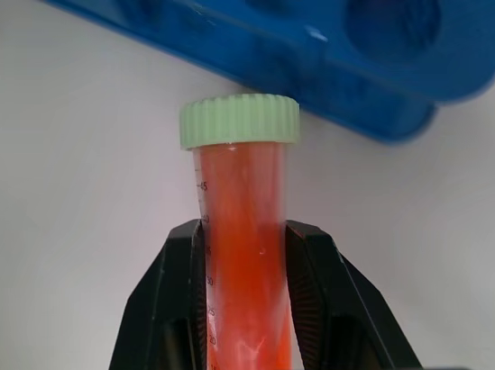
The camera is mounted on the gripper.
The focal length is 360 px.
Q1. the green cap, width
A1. 1.0 centimeters

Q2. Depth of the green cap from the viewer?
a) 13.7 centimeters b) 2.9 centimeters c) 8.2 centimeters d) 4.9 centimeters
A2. c)

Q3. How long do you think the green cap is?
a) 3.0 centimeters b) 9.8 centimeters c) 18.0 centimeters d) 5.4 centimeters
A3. a)

